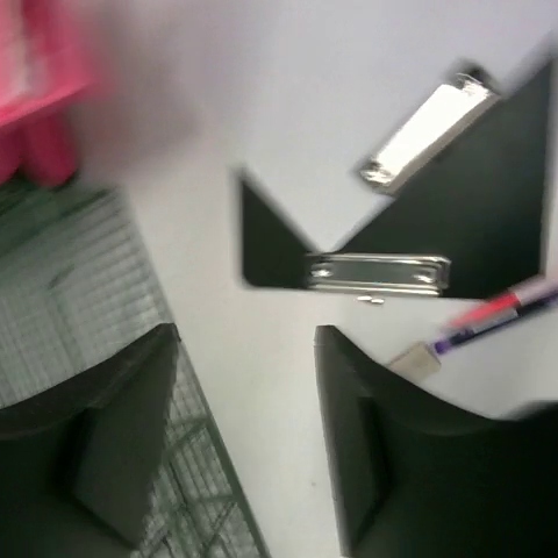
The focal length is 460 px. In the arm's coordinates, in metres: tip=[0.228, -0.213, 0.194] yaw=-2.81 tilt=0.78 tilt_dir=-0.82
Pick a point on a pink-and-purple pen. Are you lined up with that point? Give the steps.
Pink-and-purple pen: pixel (534, 297)
Spot straight below the gripper: (360, 259)
Error right in the picture ≈ 0.114 m
Error up in the picture ≈ -0.020 m
Picture right, in the arm's axes = (cos(yaw), sin(yaw)) = (cos(-2.81), sin(-2.81)) = (-0.946, -0.326)
Picture up, in the arm's axes = (-sin(yaw), cos(yaw)) = (0.326, -0.946)
Move = error right · picture right + error up · picture up = 0.114 · (-0.946, -0.326) + (-0.020) · (0.326, -0.946) = (-0.114, -0.018) m
New position = tip + move = (0.228, -0.213) + (-0.114, -0.018) = (0.114, -0.231) m
Length of the move = √((-0.114)² + (-0.018)²) = 0.115 m
Lined up (within 0.02 m)? 0.115 ≥ 0.02, so no
